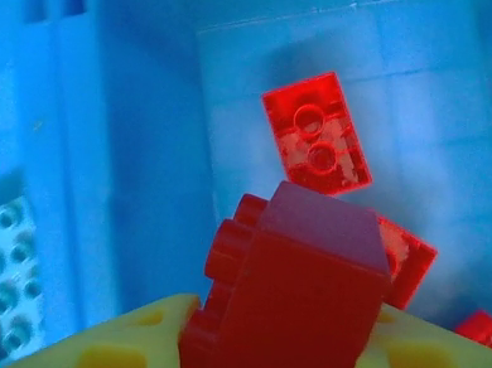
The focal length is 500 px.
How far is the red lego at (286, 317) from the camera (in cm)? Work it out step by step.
Real span ~ 2.5 cm
Edges: (209, 291), (364, 344)
Apparent span = sqrt((364 - 209)**2 + (344 - 291)**2) = 164 px
Depth = focal length * real span / apparent span = 500 * 2.5 / 164 = 7.6 cm
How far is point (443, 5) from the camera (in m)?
0.218
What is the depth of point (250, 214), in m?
0.084
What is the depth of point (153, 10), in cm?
16.9
